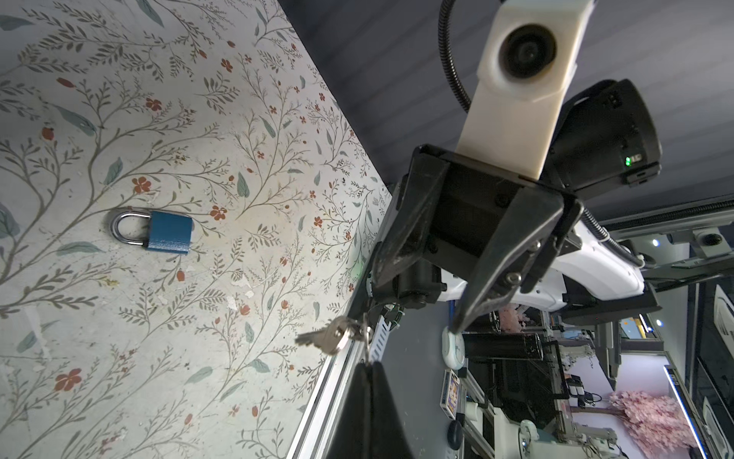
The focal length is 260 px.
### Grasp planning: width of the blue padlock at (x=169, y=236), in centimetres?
roughly 3.5 cm

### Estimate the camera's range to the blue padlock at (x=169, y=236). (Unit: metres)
0.258 m or so.

